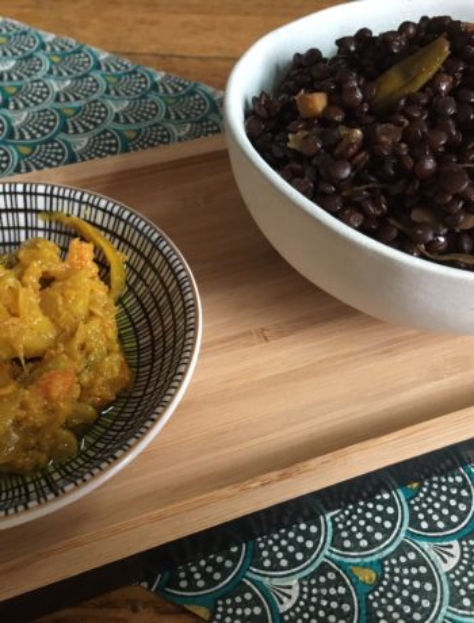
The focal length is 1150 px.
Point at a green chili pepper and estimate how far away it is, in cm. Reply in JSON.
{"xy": [100, 244], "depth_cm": 50.5}
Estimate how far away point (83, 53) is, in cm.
70.9
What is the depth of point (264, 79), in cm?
54.5
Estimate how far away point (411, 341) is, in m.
0.510
